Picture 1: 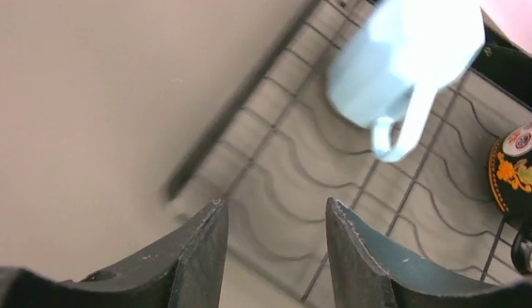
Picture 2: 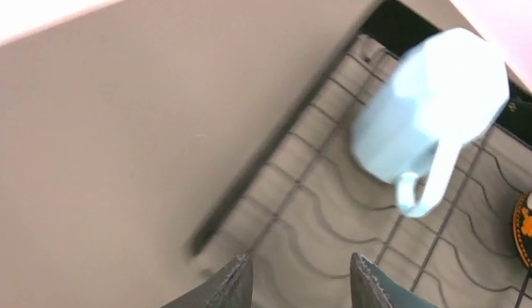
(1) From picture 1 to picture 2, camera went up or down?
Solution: up
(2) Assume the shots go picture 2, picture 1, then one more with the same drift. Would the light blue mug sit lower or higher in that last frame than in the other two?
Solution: higher
